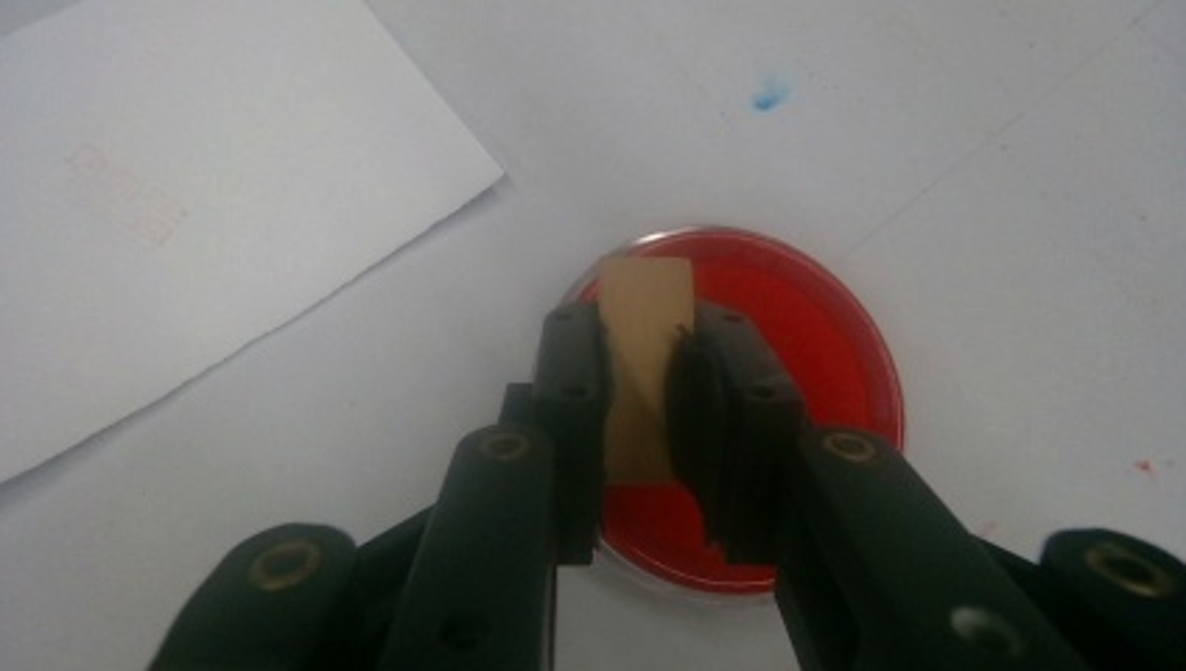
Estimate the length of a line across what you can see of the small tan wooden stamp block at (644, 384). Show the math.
True size: about 3.8 cm
Edge pixels: (644, 258), (644, 485)
Apparent size = 485 - 258 = 227 px
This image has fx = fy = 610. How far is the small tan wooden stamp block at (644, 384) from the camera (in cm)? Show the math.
Depth = focal length * true size / apparent size = 610 * 3.8 / 227 = 10.2 cm
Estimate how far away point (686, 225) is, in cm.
15.1
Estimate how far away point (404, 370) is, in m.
0.14
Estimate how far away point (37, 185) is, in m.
0.14
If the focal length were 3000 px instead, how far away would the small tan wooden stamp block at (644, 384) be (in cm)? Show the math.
Depth = focal length * true size / apparent size = 3000 * 3.8 / 227 = 50.2 cm
